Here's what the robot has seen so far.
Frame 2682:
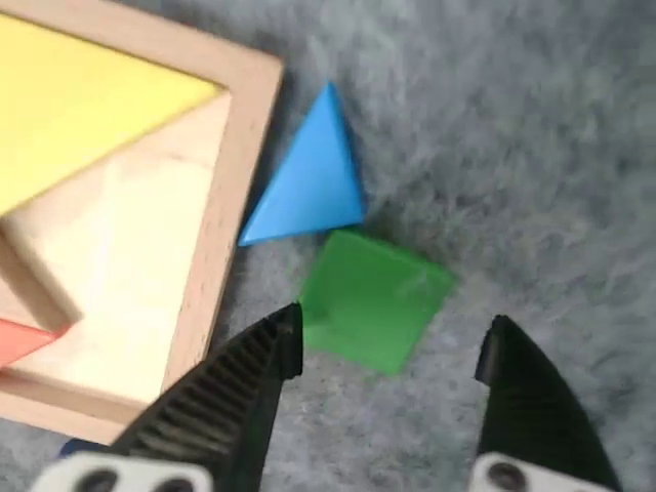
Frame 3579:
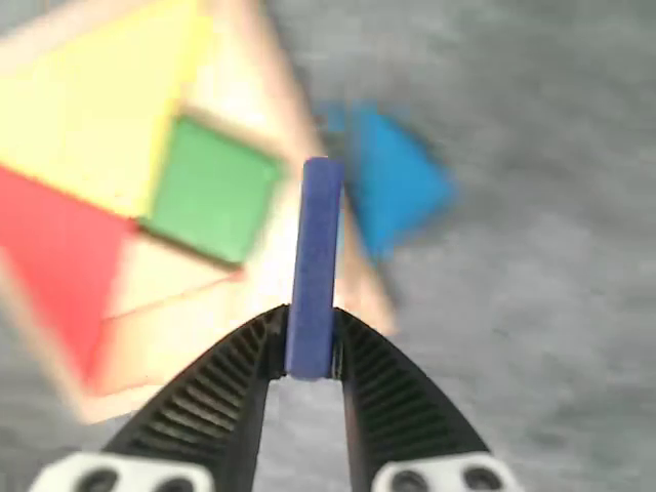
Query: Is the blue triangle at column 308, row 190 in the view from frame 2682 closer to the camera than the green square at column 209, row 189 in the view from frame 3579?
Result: yes
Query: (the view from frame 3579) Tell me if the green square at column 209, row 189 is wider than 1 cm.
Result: yes
